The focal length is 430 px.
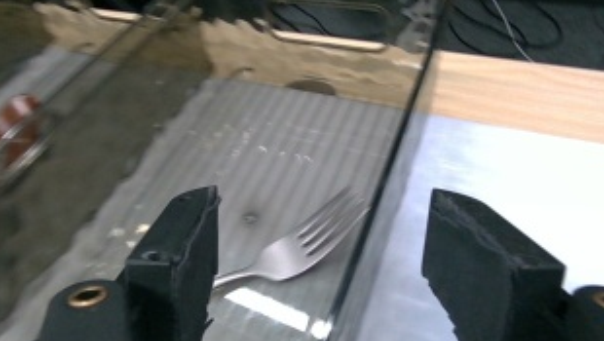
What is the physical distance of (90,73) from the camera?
221 mm

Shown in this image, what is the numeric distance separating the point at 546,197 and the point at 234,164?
177mm

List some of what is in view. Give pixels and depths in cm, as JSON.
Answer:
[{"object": "wooden board", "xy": [571, 100], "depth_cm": 27.9}, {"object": "silver fork", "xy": [302, 246], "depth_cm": 22.1}, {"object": "bin wall", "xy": [375, 209], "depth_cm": 14.7}]

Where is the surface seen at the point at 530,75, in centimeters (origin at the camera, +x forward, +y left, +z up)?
(30.0, -15.6, 6.5)

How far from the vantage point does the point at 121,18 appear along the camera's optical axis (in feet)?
1.126

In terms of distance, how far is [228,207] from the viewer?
24.8 centimetres

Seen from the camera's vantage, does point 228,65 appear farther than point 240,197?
Yes

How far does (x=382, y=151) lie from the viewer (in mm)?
265

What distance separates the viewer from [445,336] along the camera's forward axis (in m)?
0.186

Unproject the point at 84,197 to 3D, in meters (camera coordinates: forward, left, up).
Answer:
(0.234, 0.124, -0.016)

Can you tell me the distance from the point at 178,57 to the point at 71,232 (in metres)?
0.128

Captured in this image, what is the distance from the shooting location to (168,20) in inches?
10.08

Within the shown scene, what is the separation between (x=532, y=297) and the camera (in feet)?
0.224

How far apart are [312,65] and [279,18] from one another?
1.51 inches

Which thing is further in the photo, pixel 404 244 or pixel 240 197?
pixel 240 197

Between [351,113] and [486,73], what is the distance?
101mm

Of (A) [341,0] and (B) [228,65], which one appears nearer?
(A) [341,0]

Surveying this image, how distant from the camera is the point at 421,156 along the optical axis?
10.02 inches
